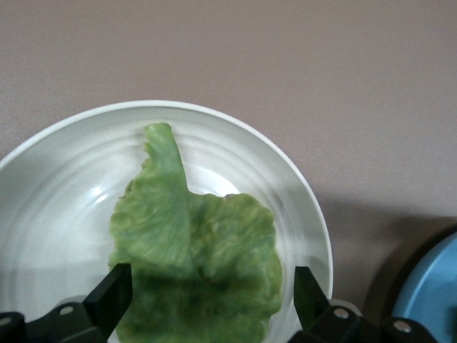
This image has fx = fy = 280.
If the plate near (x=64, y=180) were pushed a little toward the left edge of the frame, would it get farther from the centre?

yes

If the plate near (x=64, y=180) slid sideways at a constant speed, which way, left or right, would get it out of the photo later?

right

